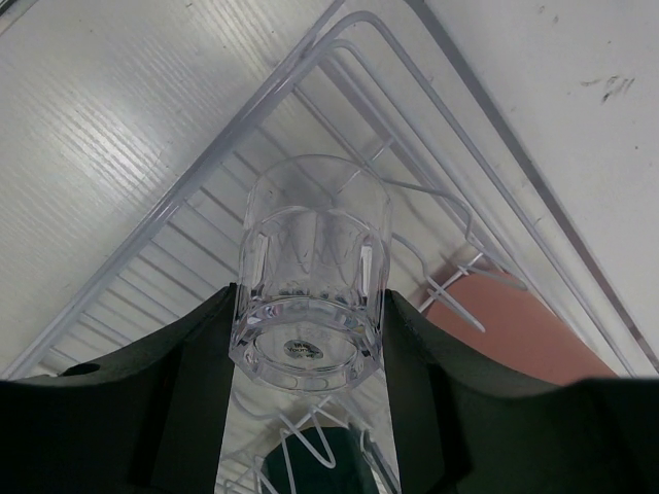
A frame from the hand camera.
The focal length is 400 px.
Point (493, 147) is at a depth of 27.6 cm.
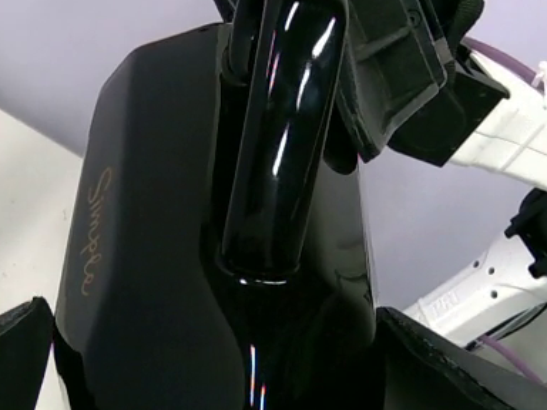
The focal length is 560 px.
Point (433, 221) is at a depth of 84.3 cm.
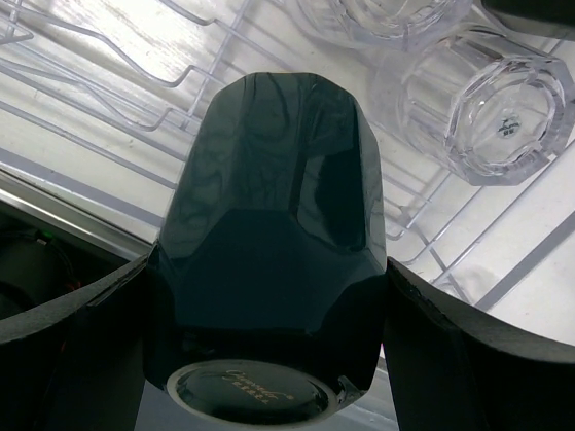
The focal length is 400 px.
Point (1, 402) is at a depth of 6.4 cm.
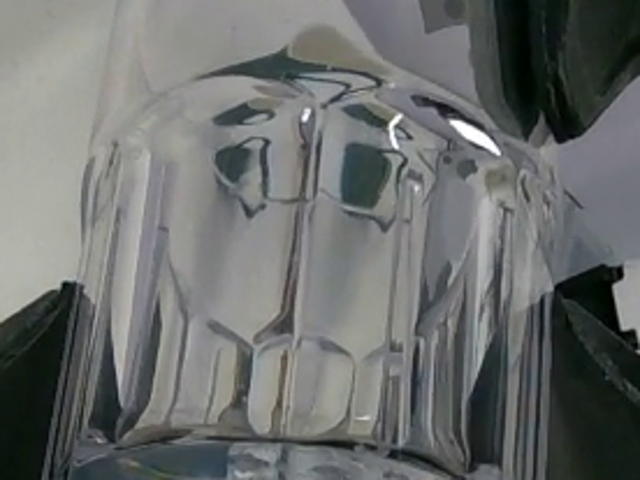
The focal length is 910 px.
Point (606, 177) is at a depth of 85.5 cm.
